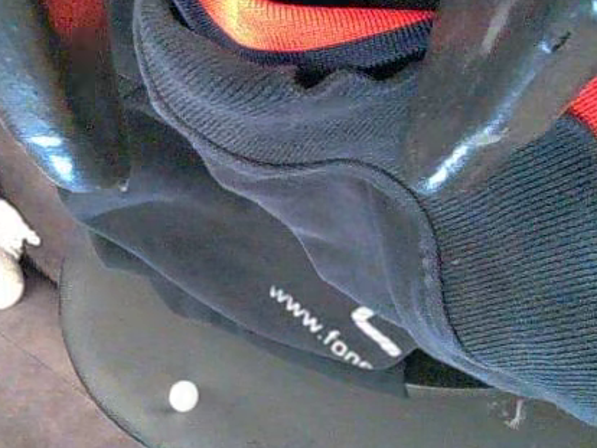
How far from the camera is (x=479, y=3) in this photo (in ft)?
0.254

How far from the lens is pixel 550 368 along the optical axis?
0.135 m

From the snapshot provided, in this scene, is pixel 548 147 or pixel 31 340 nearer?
pixel 548 147

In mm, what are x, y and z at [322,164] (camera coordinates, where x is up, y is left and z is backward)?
(14, -6, -141)

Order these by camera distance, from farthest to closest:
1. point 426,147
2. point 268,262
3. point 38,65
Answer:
1. point 268,262
2. point 426,147
3. point 38,65

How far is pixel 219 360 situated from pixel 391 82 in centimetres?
33.1

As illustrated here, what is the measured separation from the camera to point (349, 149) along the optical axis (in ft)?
0.434

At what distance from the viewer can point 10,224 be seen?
2.869 feet

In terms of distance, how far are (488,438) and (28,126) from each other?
0.379 m

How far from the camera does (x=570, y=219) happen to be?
4.78 inches

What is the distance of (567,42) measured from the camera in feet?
0.215

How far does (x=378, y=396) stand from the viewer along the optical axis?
15.47 inches

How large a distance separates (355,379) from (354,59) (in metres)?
0.266

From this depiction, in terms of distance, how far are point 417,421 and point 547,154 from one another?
305 mm

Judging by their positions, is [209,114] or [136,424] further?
[136,424]

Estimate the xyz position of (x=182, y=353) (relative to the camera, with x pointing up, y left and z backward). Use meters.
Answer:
(-0.093, 0.084, -0.413)

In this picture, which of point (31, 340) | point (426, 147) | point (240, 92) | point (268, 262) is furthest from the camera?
point (31, 340)

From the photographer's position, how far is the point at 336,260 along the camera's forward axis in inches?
8.25

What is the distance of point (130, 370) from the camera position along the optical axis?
16.32 inches

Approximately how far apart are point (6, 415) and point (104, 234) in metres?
0.768

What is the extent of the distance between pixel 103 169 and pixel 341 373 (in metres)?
0.286

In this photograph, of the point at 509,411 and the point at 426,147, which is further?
the point at 509,411

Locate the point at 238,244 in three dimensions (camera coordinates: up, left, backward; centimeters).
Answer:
(-1.1, 3.4, -32.6)
